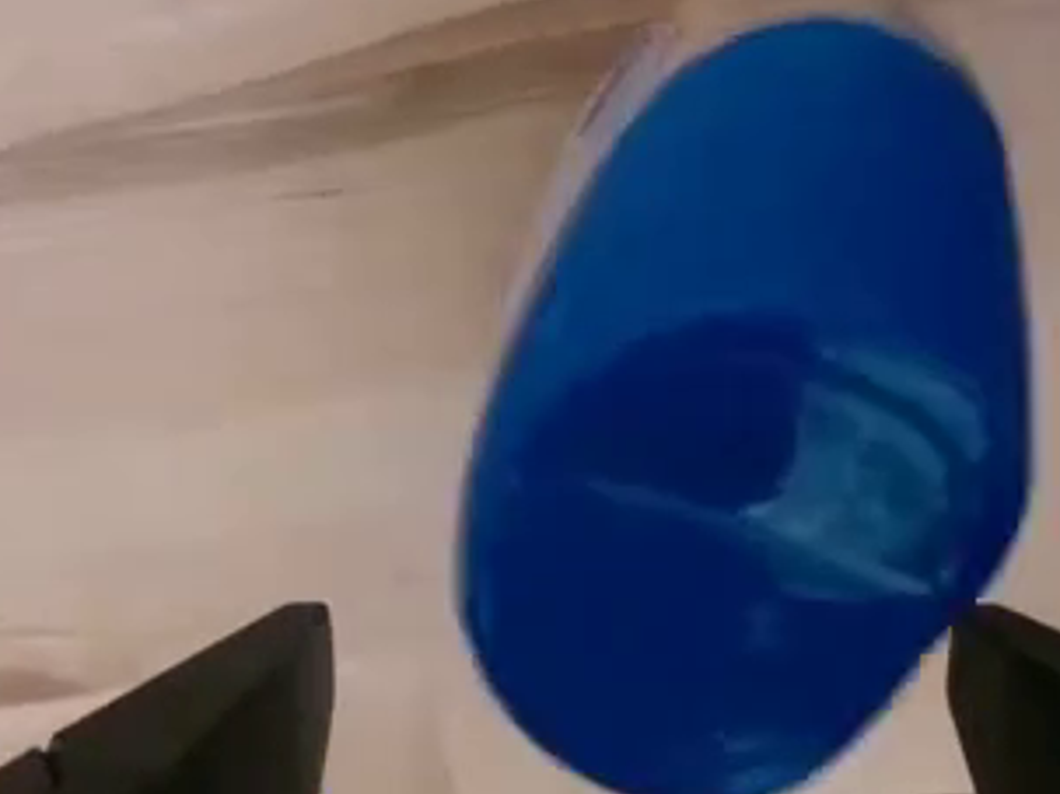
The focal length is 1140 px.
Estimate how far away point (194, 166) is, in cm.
16.6
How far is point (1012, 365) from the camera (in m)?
0.084
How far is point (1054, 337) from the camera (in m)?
0.167
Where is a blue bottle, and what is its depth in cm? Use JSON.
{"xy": [750, 390], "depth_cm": 8.1}
